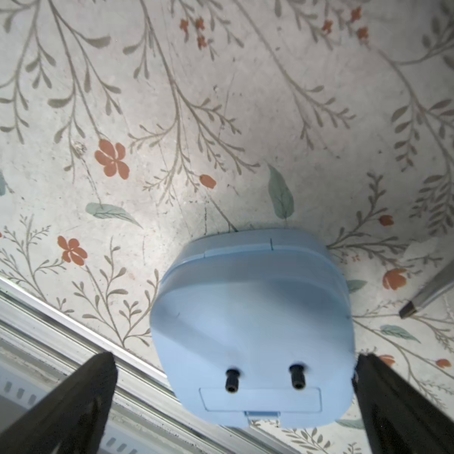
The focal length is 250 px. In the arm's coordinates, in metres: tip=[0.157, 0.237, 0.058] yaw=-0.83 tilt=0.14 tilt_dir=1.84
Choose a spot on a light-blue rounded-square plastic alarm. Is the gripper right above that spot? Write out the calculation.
Light-blue rounded-square plastic alarm: pixel (252, 325)
Where the gripper would land: (243, 332)
Gap right in the picture ~ 0.003 m
Gap up in the picture ~ 0.004 m
Picture right, in the arm's axes = (cos(yaw), sin(yaw)) = (cos(-0.83), sin(-0.83)) = (0.675, -0.738)
Picture up, in the arm's axes = (-sin(yaw), cos(yaw)) = (0.738, 0.675)
Move = gap right * picture right + gap up * picture up = 0.003 * (0.675, -0.738) + 0.004 * (0.738, 0.675) = (0.005, 0.000) m
Target = tip + move = (0.157, 0.237) + (0.005, 0.000) = (0.162, 0.237) m
Distance to move = sqrt(0.005**2 + 0.000**2) = 0.005 m
Lined up (within 0.02 m)? 0.005 < 0.02, so yes
